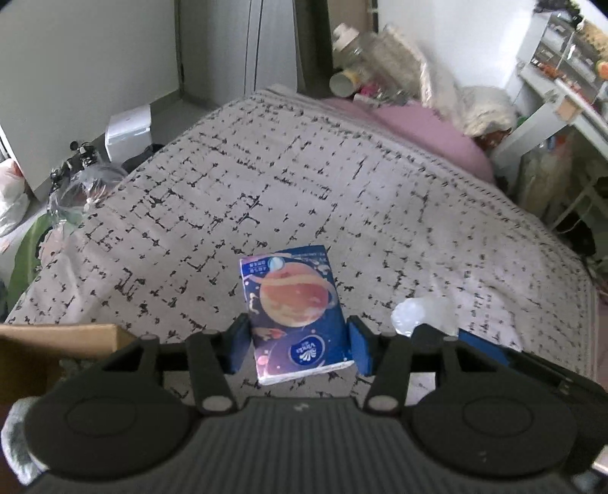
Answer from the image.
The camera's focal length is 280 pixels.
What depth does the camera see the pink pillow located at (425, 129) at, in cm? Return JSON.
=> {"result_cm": 46.7}
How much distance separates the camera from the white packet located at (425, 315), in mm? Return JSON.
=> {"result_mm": 176}
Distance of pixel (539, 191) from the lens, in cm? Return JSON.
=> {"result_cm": 57.4}
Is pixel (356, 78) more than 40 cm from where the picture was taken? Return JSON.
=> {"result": true}
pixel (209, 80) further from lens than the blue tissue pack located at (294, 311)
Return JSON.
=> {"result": true}
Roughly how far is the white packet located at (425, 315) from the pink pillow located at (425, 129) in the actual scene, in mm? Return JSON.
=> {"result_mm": 433}
